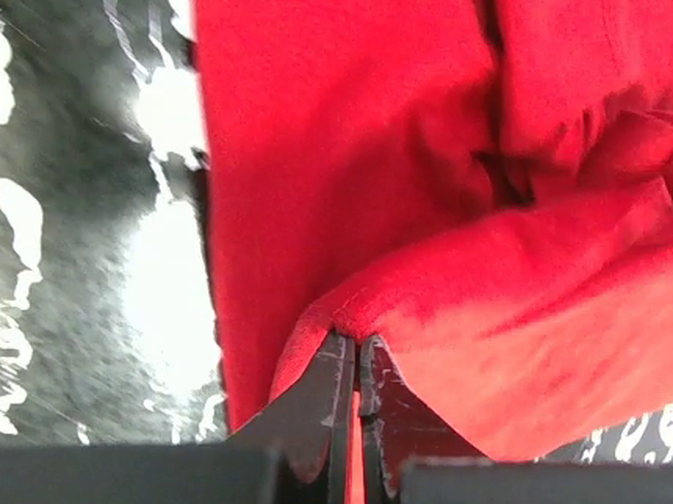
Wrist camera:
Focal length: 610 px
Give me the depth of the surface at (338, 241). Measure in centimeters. 22 cm.
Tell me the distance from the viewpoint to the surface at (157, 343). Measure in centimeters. 22 cm.
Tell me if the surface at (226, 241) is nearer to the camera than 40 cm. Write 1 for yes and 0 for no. 1
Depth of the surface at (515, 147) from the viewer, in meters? 0.22 m.
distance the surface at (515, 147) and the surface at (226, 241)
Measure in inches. 4 in.
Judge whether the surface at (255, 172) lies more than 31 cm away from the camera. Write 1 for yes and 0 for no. 0
